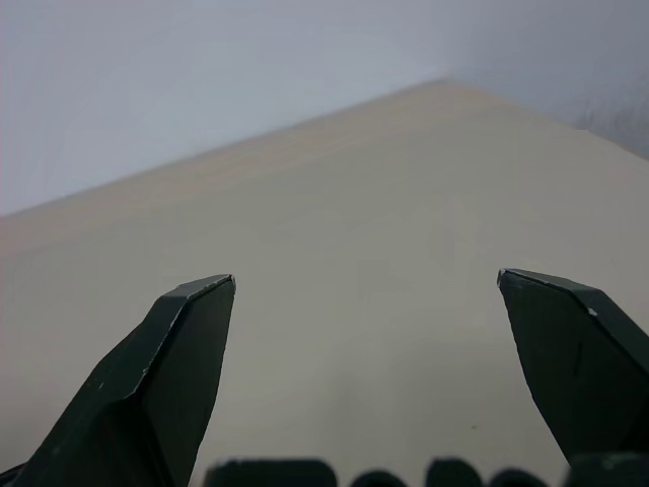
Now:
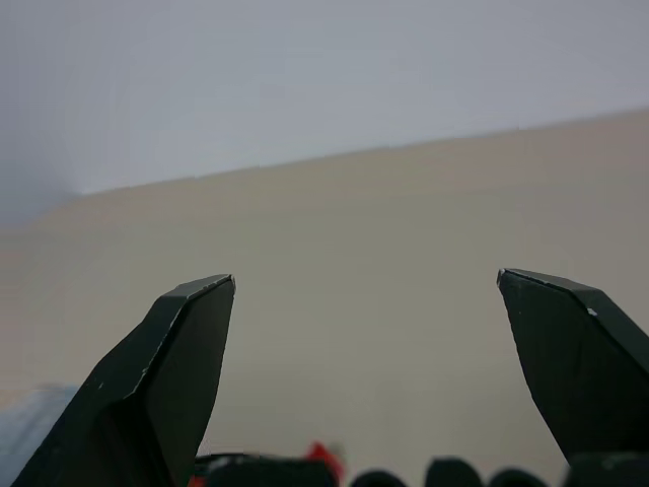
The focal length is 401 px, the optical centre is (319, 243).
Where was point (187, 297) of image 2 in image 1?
on the gripper
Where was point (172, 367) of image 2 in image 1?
on the gripper
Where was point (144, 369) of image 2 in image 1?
on the gripper
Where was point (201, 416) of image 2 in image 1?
on the gripper
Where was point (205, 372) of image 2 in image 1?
on the gripper
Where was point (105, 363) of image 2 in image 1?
on the gripper
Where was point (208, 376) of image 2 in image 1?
on the gripper
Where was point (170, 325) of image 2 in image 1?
on the gripper
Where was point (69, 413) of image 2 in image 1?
on the gripper
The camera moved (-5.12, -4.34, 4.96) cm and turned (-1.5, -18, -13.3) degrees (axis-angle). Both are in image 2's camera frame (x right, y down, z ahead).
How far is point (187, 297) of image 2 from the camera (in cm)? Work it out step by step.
In image 1: it moves with the camera, so can't triangulate
Estimated depth ≈ 7.6 cm
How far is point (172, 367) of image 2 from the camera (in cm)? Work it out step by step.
In image 1: it moves with the camera, so can't triangulate
Estimated depth ≈ 6.6 cm
